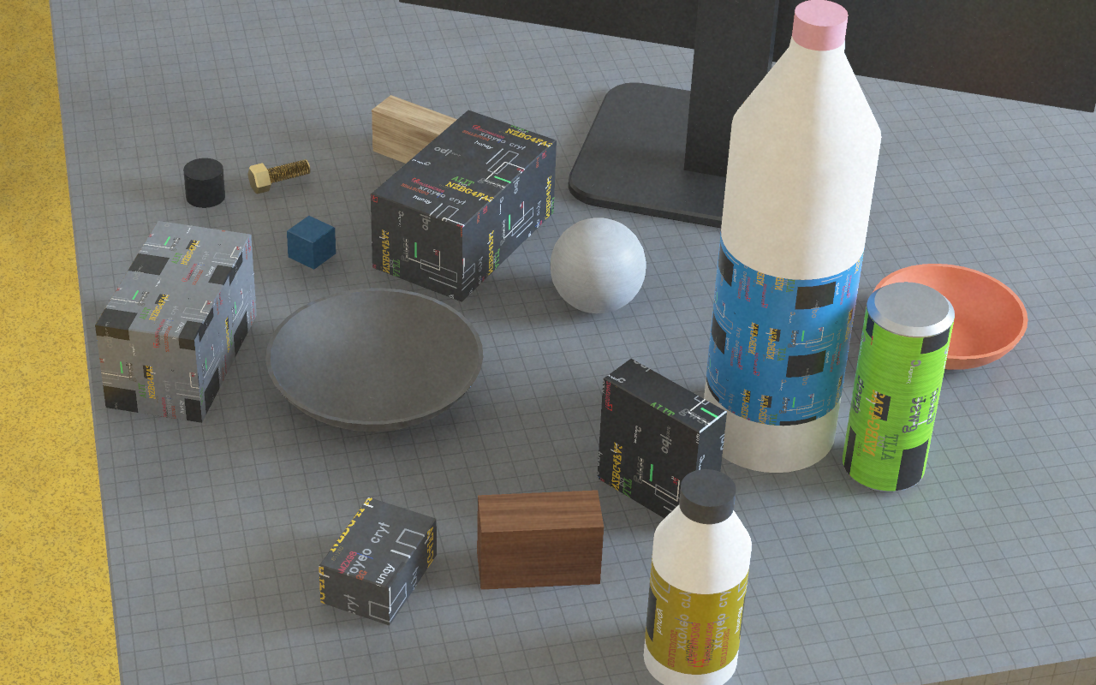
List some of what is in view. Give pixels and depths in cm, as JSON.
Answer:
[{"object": "block", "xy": [539, 539], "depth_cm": 124.1}, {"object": "cube", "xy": [311, 242], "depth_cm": 149.2}]

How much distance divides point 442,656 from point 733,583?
0.182 meters

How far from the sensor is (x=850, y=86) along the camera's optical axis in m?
1.209

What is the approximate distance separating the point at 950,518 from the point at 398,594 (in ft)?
1.162

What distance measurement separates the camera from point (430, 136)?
1587mm

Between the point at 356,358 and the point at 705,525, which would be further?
the point at 356,358

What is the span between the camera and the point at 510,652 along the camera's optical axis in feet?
4.015

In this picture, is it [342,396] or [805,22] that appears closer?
[805,22]

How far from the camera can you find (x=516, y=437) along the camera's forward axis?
137.2cm

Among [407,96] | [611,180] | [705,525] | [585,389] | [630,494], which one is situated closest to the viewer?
[705,525]

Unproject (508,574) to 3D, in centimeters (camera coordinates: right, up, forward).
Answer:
(-2.4, -13.8, 125.6)

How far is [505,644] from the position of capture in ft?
4.030

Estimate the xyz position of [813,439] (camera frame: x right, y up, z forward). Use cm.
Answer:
(16.9, -6.2, 134.4)

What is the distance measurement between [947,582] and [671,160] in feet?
1.520

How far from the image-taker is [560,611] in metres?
1.250

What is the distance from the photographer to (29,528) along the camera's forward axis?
2535mm

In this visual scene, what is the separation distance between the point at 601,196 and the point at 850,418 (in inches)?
12.87

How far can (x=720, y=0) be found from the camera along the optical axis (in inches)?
59.35
